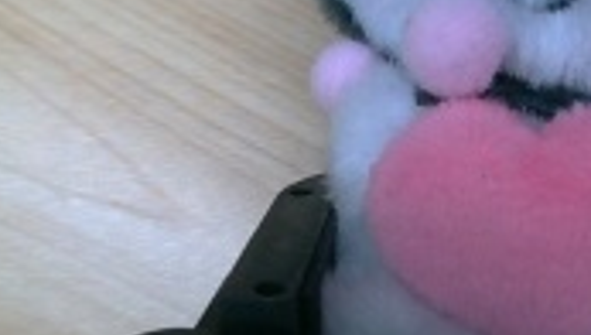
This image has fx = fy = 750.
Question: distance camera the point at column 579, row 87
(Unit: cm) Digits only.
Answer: 7.2

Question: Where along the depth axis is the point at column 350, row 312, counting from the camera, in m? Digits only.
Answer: 0.080

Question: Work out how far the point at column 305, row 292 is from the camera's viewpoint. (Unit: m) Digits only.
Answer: 0.078

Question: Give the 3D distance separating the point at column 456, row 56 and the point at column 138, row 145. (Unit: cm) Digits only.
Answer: 7.4

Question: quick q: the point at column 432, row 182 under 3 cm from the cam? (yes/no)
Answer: no

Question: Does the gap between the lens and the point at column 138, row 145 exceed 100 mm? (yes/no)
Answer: yes

